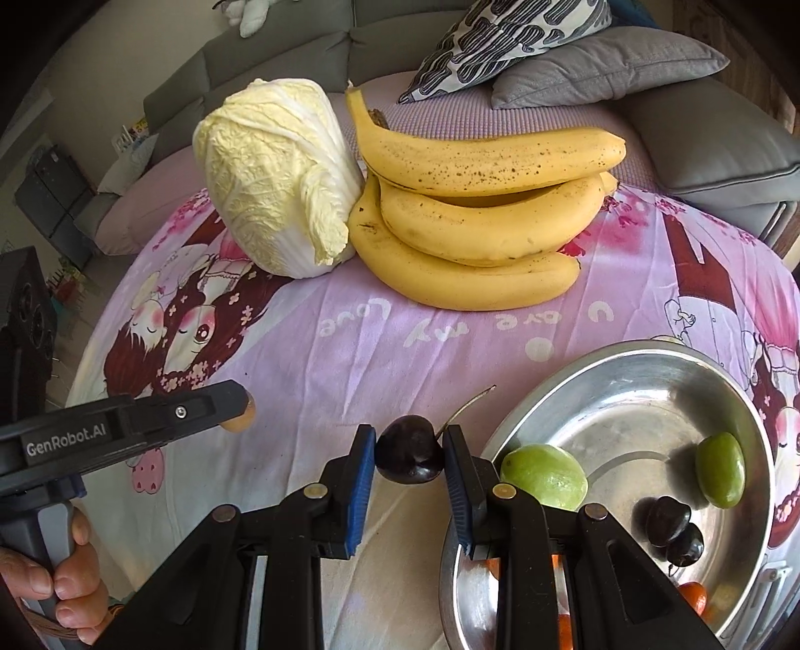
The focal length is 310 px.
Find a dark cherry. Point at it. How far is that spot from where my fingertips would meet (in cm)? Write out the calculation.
Where the fingertips would meet: at (408, 437), depth ~ 12.9 cm
Dark cherry: at (409, 457), depth ~ 11.4 cm
Forward = object depth - fingertip depth = 11.4 - 12.9 = -1.5 cm
Right of the fingertips ~ 0.0 cm
Down from the fingertips ~ 0.4 cm
Straight-line distance = sqrt(forward**2 + right**2 + down**2) = sqrt((-1.5)**2 + 0.0**2 + 0.4**2) = 1.6 cm
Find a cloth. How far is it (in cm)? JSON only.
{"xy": [331, 353], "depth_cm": 22.0}
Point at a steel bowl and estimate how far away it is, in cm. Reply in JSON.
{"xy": [631, 409], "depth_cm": 15.6}
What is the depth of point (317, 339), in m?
0.228
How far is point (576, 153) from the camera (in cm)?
13.6
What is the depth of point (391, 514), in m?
0.165
